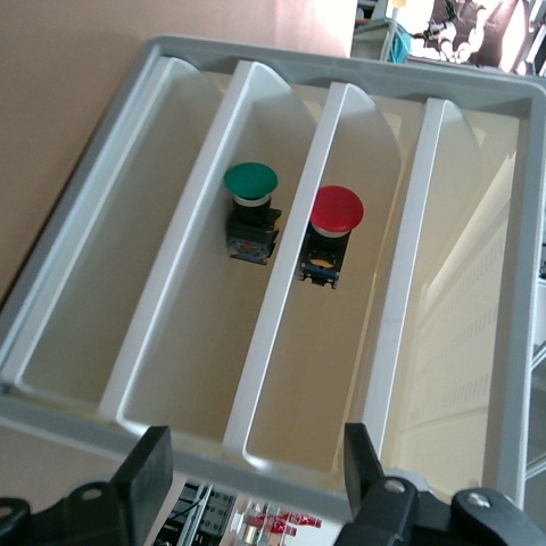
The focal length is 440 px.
[request] After swapping the red button located at 337,213 with the green-capped button located at 249,181, is the red button located at 337,213 on the left or right side of the green-capped button located at 249,181, as seen by the camera?
[reply] Left.
[request] If I'm facing the camera, should I look to my right or left of the green-capped button located at 249,181 to find the red button located at 337,213?
[reply] Left.
